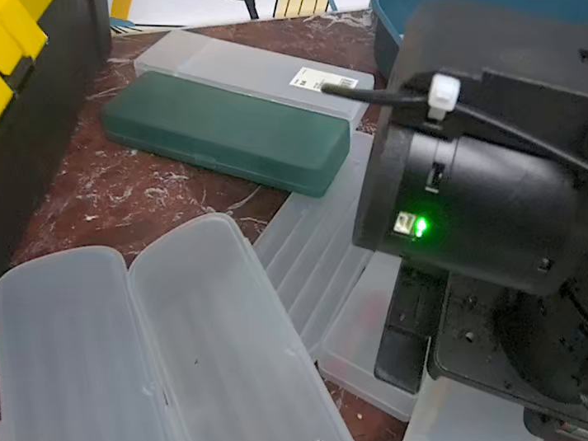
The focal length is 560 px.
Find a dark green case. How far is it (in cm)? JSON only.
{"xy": [276, 143], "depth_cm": 43.1}
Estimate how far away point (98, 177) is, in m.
0.43
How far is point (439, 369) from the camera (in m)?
0.23
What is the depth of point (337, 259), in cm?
40.8
